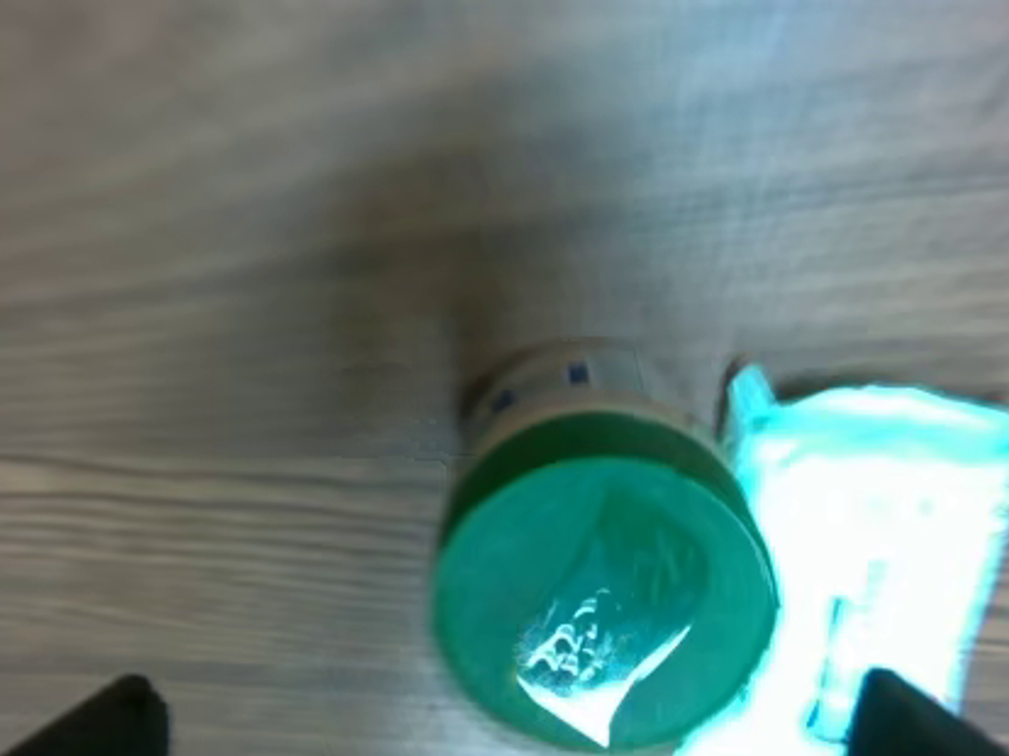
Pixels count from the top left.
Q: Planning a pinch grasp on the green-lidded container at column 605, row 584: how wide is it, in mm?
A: about 57 millimetres
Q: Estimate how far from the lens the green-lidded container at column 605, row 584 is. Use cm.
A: about 14 centimetres
